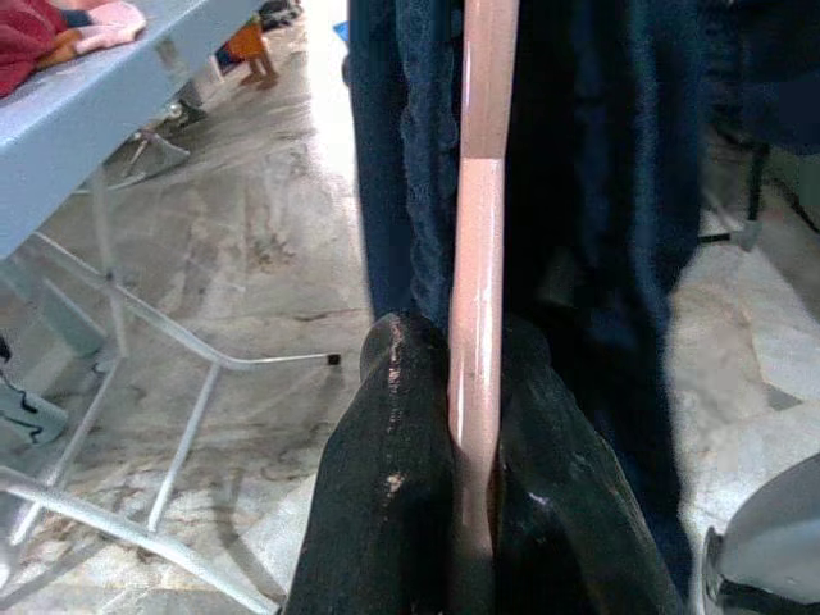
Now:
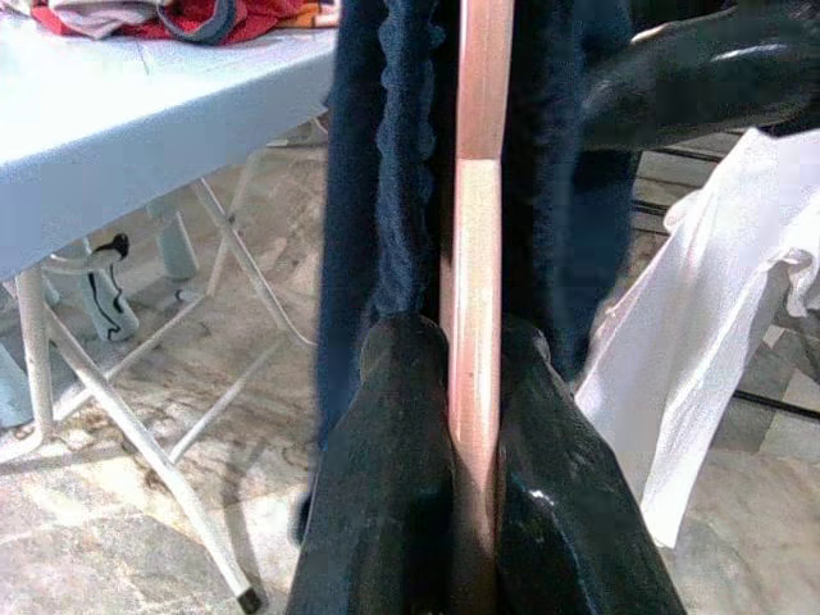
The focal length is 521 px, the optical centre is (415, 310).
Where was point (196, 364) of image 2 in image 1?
[144, 428]
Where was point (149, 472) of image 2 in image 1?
[138, 549]
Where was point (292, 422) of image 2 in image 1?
[260, 441]
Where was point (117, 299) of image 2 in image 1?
[24, 401]
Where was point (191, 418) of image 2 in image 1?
[159, 481]
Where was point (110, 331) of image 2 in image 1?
[33, 434]
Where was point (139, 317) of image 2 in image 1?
[64, 407]
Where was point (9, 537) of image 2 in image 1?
out of view
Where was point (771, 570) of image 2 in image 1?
[721, 384]
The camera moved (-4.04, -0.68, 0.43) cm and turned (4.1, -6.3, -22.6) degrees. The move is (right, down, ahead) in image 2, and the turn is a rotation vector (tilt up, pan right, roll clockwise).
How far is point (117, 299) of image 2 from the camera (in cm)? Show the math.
Match in image 1: (24, 401)
Lens distortion: small
Corrected for the turn = (24, 401) rotated by (-4.1, 6.3, 22.6) degrees = (93, 294)
Shift in x = 93 - 117 = -24 px
Pixels from centre = 93 - 415 = -322 px
Depth = (focal length * move right - pixels from centre * move ahead) / shift = (521 * (-4.04) - (-322) * 0.43) / (-24) = (-2104.84 - (-138.46)) / (-24) = -1966.38 / (-24) = 81.9 cm
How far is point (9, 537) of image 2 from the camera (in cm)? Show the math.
Match in image 1: out of view, so can't triangulate
Depth by eye ≈ 80.2 cm
